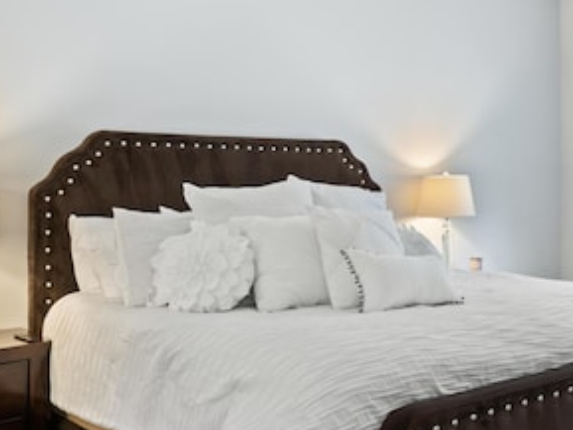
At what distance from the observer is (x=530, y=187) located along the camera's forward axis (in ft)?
18.8

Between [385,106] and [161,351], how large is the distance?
2.61 metres

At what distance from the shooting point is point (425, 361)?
2311 millimetres

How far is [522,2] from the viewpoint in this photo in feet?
18.5

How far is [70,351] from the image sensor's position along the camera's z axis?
133 inches

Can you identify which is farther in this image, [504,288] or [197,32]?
[197,32]

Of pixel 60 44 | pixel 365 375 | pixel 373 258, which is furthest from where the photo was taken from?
pixel 60 44

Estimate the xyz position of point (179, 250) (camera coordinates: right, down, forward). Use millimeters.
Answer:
(-402, 136, 3327)

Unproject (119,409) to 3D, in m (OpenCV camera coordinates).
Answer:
(-0.55, 0.66, 2.98)

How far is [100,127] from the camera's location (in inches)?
158

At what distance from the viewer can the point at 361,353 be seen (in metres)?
2.30

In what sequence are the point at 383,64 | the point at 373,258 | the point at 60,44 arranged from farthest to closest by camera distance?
the point at 383,64 → the point at 60,44 → the point at 373,258

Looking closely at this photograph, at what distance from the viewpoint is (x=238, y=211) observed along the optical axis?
381 cm

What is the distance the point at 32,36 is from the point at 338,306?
1834 millimetres

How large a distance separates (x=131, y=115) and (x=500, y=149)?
8.59 ft

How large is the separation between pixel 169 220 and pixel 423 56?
2221 millimetres

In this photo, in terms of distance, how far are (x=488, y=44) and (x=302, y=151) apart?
5.85 feet

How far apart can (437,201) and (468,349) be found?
2.49 metres

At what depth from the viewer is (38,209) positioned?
3757 millimetres

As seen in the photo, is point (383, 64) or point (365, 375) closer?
point (365, 375)

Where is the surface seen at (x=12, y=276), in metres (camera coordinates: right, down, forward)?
(-1.15, 0.26, 3.81)

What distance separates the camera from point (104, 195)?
392 cm

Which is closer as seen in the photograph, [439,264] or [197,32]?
[439,264]
